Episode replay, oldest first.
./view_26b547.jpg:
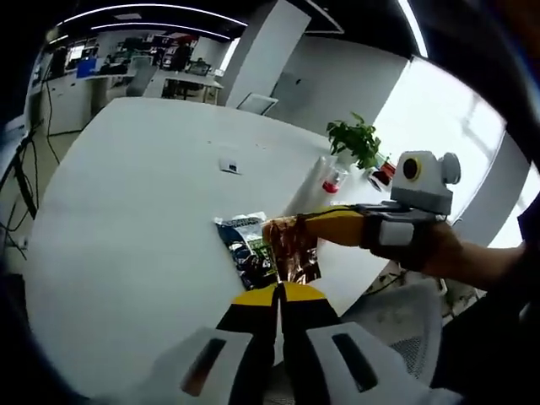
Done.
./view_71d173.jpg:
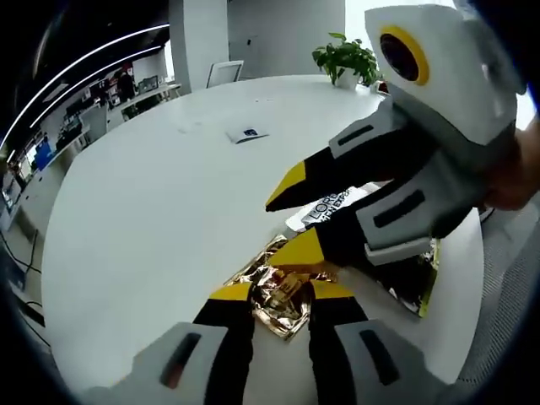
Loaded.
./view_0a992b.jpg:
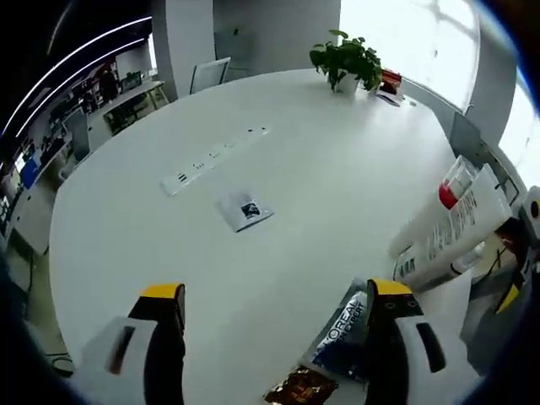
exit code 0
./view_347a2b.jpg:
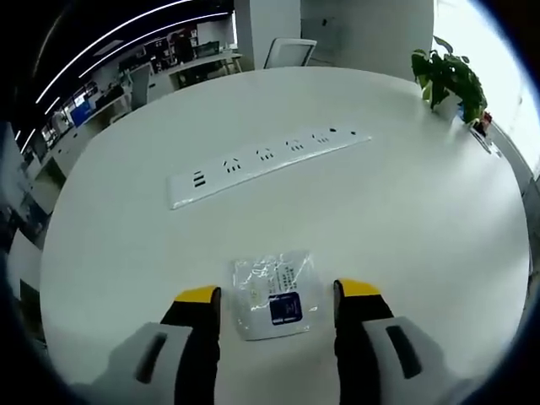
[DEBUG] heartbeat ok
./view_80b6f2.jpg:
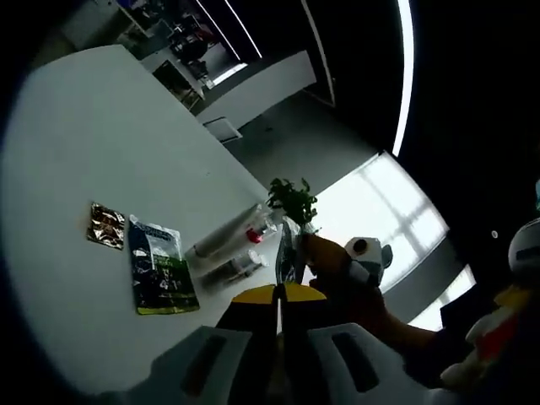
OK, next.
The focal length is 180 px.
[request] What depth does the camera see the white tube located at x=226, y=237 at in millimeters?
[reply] 288 millimeters.
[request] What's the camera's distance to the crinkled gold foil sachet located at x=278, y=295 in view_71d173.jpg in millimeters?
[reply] 117 millimeters.
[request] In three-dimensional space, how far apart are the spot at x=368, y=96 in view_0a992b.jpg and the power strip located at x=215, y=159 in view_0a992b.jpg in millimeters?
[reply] 887 millimeters.
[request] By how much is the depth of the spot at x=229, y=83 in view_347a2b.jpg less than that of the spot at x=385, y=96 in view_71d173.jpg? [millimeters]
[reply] 384 millimeters.
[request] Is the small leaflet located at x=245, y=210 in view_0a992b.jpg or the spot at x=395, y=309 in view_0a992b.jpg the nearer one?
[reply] The spot at x=395, y=309 in view_0a992b.jpg.
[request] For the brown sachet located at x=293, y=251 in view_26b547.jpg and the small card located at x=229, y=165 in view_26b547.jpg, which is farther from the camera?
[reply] The small card.
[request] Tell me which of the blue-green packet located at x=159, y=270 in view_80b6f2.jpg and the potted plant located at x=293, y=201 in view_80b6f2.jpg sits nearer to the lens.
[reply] The blue-green packet.
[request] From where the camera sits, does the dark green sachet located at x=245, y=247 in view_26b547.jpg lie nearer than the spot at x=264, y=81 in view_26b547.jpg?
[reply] Yes.
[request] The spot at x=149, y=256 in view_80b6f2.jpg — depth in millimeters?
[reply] 219 millimeters.
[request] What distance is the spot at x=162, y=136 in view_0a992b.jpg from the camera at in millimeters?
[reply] 429 millimeters.
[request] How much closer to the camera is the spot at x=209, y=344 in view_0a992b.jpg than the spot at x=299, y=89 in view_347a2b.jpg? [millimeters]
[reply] 196 millimeters.
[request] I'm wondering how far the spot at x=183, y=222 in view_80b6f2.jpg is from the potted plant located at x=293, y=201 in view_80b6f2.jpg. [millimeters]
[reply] 795 millimeters.
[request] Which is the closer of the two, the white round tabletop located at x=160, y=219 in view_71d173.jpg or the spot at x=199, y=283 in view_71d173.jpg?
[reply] The spot at x=199, y=283 in view_71d173.jpg.
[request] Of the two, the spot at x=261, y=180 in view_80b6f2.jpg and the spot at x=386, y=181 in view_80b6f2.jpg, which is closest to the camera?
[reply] The spot at x=386, y=181 in view_80b6f2.jpg.
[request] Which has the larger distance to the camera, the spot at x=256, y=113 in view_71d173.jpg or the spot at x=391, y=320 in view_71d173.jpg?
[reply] The spot at x=256, y=113 in view_71d173.jpg.
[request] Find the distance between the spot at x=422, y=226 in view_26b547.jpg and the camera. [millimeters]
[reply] 120 millimeters.
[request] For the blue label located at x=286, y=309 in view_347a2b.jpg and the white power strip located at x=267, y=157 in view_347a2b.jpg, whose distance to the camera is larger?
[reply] The white power strip.
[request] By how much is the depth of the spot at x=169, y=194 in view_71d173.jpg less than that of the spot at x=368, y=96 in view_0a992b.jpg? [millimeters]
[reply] 547 millimeters.
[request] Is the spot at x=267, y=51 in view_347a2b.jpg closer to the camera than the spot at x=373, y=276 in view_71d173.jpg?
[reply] No.
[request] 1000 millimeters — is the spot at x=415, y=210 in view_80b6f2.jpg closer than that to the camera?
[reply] No.
